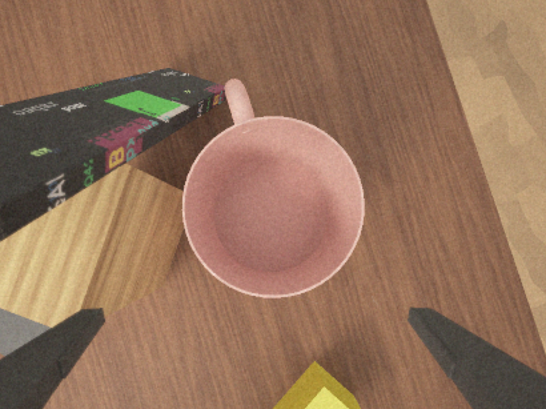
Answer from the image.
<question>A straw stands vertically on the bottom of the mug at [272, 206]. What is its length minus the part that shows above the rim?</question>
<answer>2.7 inches</answer>
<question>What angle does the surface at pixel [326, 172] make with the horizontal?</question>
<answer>88 deg</answer>
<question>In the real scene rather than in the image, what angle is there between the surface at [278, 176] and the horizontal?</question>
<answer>0 deg</answer>
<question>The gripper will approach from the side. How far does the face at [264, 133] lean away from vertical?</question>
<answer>1 deg</answer>
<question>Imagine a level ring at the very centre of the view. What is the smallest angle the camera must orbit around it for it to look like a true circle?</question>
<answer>5 deg</answer>
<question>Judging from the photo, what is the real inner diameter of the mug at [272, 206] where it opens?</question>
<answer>2.9 inches</answer>
